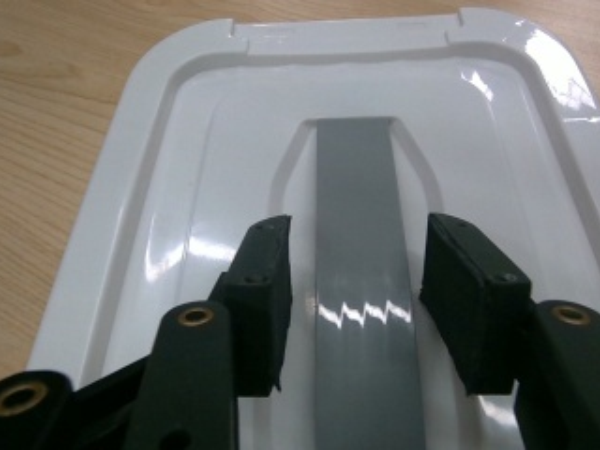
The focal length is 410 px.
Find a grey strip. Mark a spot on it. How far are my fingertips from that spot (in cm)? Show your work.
Where the fingertips would meet: at (357, 248), depth ≈ 11.2 cm
Grey strip: at (368, 407), depth ≈ 8.1 cm
Ahead = object depth - fingertip depth = 8.1 - 11.2 = -3.1 cm
Right of the fingertips ≈ 0.0 cm
Down from the fingertips ≈ 3.0 cm
Total distance = √(ahead² + right² + down²) = √((-3.1)² + 0.0² + 3.0²) = 4.3 cm
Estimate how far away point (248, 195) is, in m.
0.12
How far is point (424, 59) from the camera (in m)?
0.16
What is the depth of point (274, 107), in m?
0.15
